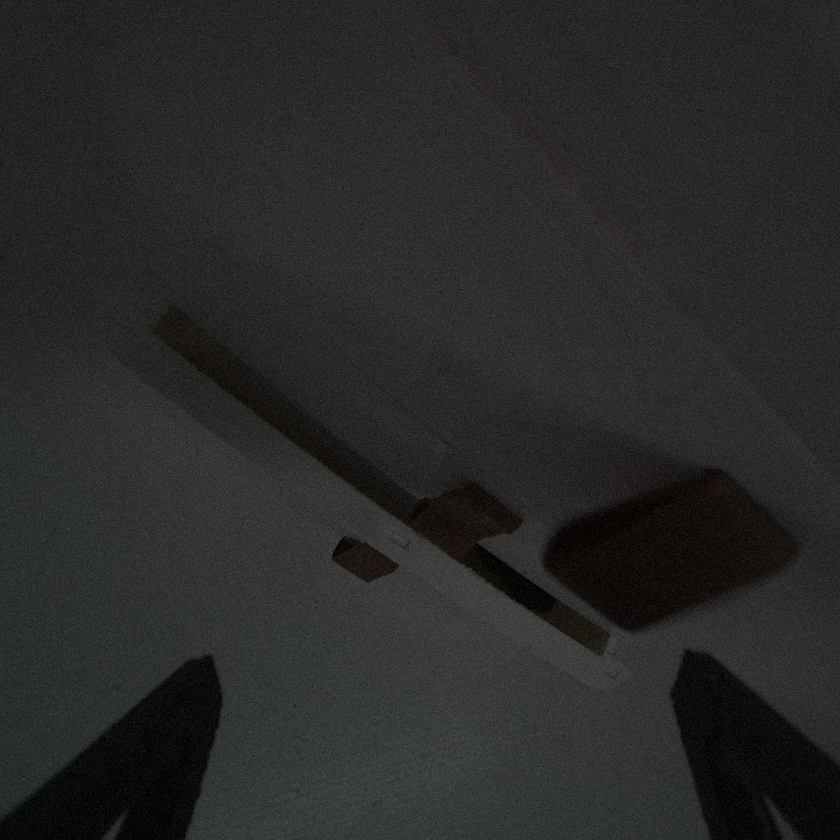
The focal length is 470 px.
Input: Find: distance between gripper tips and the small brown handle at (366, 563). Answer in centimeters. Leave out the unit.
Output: 13.1
